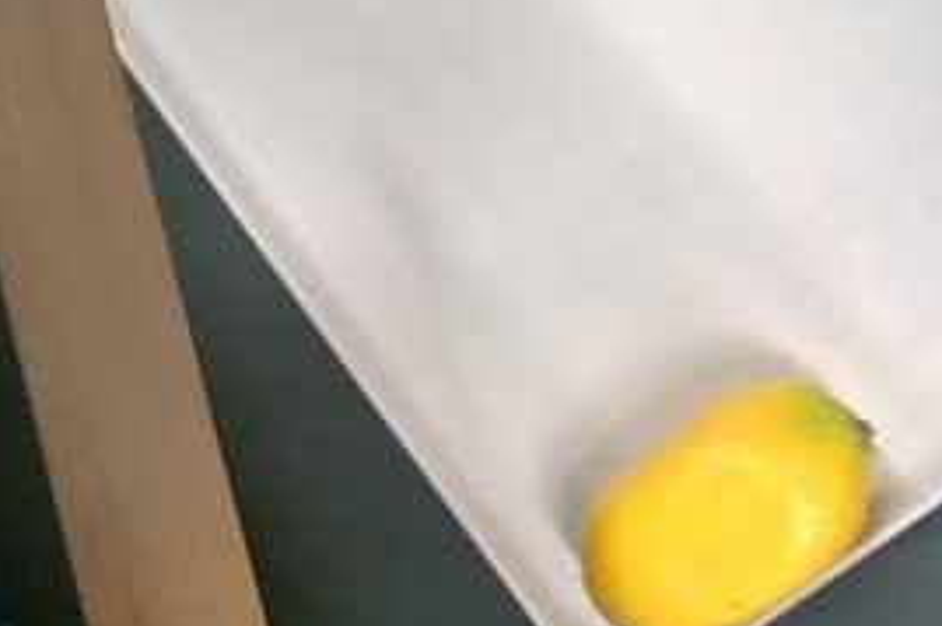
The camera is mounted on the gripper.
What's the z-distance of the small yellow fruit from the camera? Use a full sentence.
The small yellow fruit sits 32.4 centimeters from the camera.
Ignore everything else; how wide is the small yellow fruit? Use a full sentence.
Width-wise, the small yellow fruit comes in at 4.7 centimeters.
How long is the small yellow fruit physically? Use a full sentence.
At full length, the small yellow fruit measures close to 8.0 centimeters.
